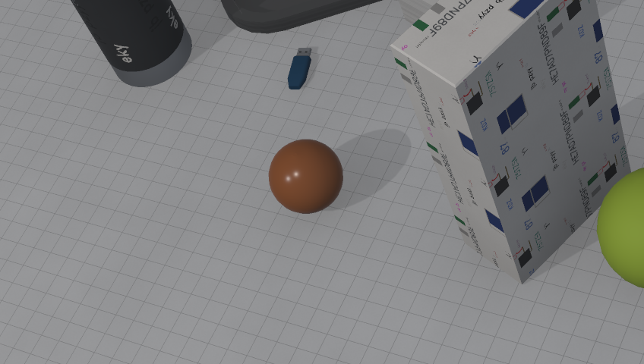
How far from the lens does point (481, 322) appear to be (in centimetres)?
75.8

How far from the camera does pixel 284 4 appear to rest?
917 mm

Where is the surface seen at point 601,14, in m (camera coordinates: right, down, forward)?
(0.155, -0.093, 0.849)

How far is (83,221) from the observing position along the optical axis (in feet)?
2.846

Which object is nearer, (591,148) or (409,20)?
(591,148)

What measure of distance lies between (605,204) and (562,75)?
0.073m

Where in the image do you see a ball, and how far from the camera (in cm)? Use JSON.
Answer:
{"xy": [305, 176], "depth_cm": 79.6}

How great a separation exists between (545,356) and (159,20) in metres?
0.304

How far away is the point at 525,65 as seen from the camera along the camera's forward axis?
0.665m

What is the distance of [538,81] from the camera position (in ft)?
2.226

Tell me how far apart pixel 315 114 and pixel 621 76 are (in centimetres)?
17.1

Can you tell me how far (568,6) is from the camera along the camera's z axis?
0.664 m

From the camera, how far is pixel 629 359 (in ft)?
2.379

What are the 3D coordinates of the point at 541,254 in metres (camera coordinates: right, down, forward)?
(0.109, 0.036, 0.761)

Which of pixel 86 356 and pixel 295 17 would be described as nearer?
pixel 86 356

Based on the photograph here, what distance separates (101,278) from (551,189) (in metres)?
0.259

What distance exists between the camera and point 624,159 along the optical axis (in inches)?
30.29

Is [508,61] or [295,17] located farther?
[295,17]
